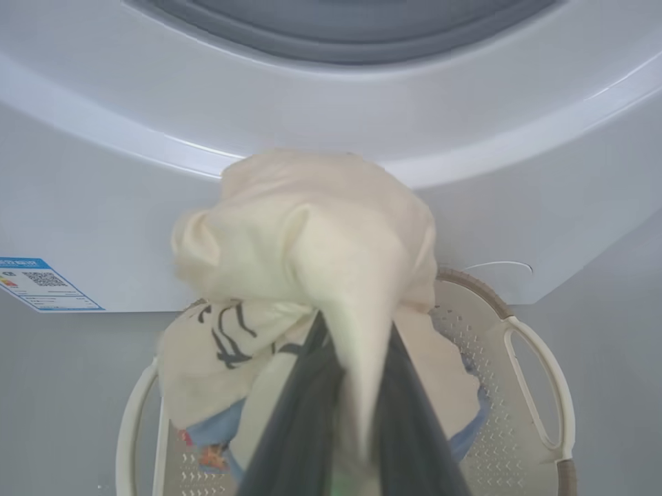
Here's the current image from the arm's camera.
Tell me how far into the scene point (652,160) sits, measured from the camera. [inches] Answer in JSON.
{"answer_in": 8.4}

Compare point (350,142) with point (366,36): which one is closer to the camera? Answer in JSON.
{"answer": "point (366,36)"}

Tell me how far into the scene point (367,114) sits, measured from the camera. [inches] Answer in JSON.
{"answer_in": 8.2}

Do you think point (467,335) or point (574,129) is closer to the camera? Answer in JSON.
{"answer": "point (574,129)"}

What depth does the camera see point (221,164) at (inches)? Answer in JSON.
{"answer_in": 8.9}

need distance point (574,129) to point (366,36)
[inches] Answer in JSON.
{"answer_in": 5.4}

